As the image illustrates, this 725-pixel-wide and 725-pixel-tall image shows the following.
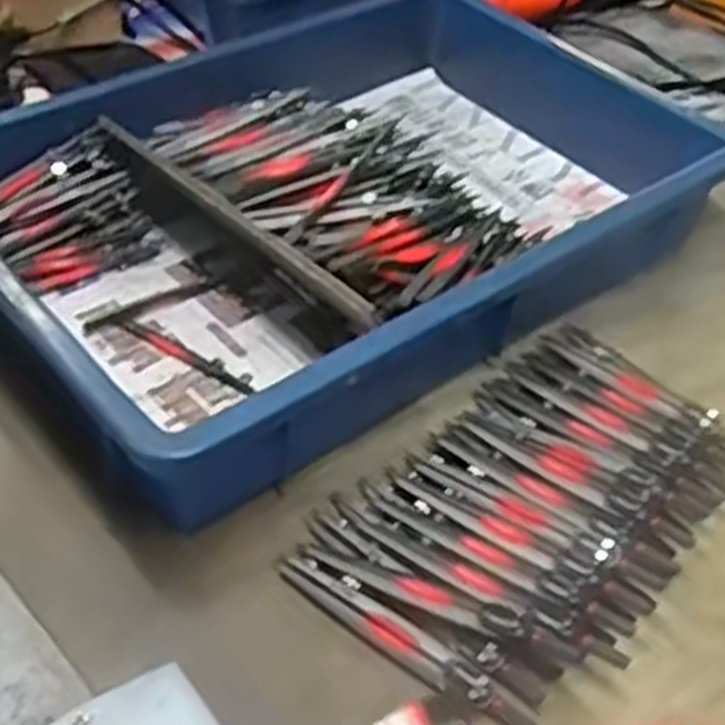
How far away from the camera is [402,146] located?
1.966ft

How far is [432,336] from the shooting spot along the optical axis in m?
0.489

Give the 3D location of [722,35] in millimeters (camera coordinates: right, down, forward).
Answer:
(321, -291, 893)

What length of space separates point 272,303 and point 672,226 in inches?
9.90

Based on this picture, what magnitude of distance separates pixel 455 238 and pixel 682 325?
0.153m

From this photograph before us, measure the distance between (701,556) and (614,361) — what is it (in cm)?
12.0

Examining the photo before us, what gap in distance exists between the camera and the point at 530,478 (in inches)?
19.49

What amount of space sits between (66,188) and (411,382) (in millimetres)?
248

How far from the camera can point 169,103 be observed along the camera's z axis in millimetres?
648

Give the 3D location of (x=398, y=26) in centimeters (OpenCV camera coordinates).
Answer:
(2.7, -25.5, 75.7)

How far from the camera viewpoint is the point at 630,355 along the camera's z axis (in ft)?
1.919

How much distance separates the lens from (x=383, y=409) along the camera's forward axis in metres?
0.519

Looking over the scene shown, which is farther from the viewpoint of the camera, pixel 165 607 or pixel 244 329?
pixel 244 329

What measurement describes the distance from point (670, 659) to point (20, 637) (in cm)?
27.7

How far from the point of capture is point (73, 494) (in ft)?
1.624

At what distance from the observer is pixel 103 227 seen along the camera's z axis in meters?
0.611

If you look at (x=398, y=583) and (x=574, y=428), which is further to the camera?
(x=574, y=428)

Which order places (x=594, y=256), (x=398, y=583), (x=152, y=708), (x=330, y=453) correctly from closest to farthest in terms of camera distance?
1. (x=152, y=708)
2. (x=398, y=583)
3. (x=330, y=453)
4. (x=594, y=256)

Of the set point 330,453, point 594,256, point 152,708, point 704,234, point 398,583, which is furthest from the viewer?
point 704,234

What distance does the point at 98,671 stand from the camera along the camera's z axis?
431mm

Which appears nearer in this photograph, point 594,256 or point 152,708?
point 152,708

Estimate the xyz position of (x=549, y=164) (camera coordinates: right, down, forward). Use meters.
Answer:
(0.135, -0.143, 0.725)

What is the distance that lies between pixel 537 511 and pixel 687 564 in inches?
3.01
